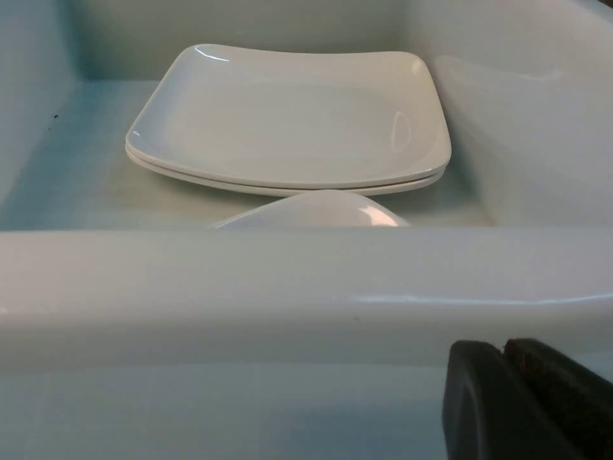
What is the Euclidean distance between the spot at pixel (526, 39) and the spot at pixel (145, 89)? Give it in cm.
35 centimetres
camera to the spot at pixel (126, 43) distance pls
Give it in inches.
22 inches
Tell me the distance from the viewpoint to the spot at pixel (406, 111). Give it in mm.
471 millimetres
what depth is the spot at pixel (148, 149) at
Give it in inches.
15 inches
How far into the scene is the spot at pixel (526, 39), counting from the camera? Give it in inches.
14 inches
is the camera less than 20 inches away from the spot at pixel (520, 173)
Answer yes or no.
Yes
